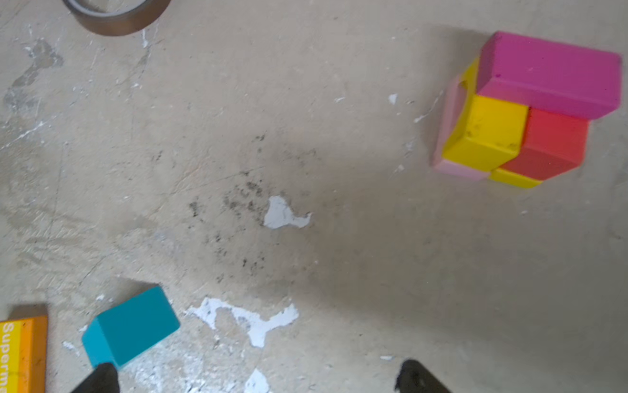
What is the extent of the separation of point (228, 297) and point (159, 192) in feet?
0.269

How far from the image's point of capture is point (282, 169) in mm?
222

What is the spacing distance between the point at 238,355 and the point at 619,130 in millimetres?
283

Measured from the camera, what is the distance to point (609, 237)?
0.765ft

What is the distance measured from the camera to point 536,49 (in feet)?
0.612

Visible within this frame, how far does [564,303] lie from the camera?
8.69 inches

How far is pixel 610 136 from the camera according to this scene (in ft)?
0.820

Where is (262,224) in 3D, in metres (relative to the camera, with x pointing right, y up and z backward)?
(-0.035, -0.017, -0.211)

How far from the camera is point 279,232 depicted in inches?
8.33

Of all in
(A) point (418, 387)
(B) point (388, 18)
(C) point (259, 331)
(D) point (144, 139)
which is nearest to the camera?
(A) point (418, 387)

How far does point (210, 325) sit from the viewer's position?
7.61 inches

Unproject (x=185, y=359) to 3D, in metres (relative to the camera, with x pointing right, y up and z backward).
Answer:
(-0.079, -0.094, -0.187)

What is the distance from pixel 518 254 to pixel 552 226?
0.093ft

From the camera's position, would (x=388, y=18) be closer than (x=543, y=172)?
No

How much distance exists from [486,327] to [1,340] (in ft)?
0.954

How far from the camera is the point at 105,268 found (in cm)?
19.3

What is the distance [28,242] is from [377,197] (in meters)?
0.240

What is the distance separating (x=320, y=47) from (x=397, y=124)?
0.078 m

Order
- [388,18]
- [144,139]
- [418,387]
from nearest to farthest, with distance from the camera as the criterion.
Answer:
[418,387], [144,139], [388,18]

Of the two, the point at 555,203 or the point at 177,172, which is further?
the point at 555,203

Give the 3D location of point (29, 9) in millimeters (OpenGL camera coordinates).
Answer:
(-236, 147, -231)

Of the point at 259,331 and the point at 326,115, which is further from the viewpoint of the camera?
the point at 326,115

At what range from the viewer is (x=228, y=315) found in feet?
0.643
